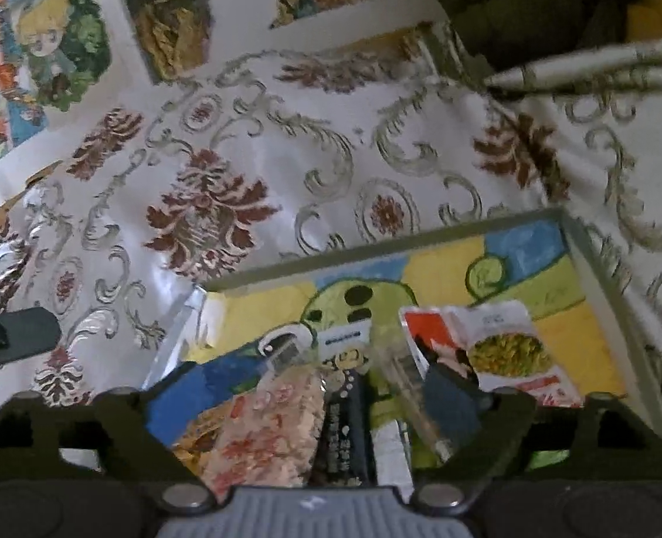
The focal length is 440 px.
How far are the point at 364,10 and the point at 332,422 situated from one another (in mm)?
853

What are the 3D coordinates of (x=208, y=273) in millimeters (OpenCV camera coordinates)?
(-127, 5, 442)

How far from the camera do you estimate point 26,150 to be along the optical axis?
2.995 ft

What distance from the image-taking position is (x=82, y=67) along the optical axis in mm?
830

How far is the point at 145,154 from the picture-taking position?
0.552 m

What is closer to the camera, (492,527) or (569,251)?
(492,527)

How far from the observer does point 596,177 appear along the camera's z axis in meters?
0.341

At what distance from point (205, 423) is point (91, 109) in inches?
35.17

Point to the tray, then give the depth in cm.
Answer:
(591,263), 27.0 cm

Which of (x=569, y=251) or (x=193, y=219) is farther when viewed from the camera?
(x=193, y=219)

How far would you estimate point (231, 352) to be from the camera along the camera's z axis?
0.375 metres

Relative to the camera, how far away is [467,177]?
0.422 meters

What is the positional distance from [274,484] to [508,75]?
0.548m

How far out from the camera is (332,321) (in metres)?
0.360

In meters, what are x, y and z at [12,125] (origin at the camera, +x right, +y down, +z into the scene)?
(-0.834, -0.378, 0.878)

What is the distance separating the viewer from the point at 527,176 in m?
0.401

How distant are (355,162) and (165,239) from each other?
229 mm

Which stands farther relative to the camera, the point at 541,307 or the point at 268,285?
the point at 268,285
